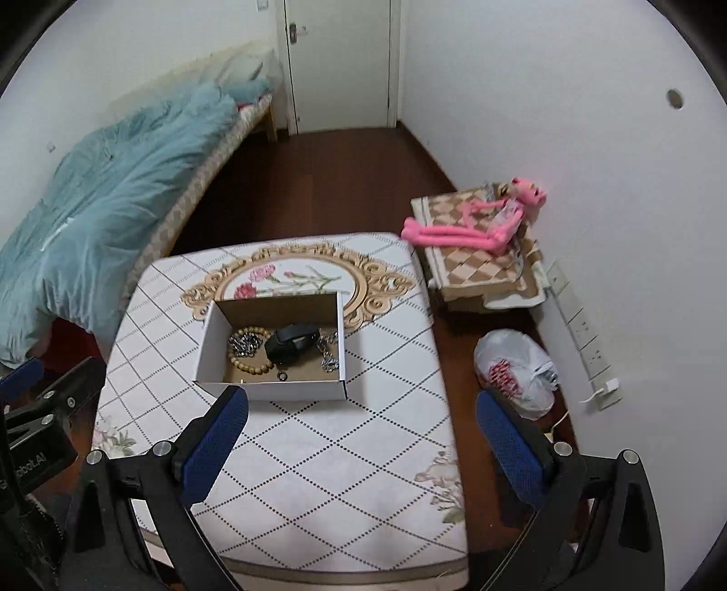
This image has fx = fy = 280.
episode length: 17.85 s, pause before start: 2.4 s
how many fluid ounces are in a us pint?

16 fluid ounces

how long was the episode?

the episode lasted 17.85 s.

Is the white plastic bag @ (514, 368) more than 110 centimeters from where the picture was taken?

no

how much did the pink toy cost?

there's no way to tell its price from the photo.

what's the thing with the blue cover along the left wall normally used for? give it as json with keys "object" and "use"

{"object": "bed", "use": "sleeping or resting"}

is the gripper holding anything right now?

no, the gripper is open and isn't holding or touching anything.

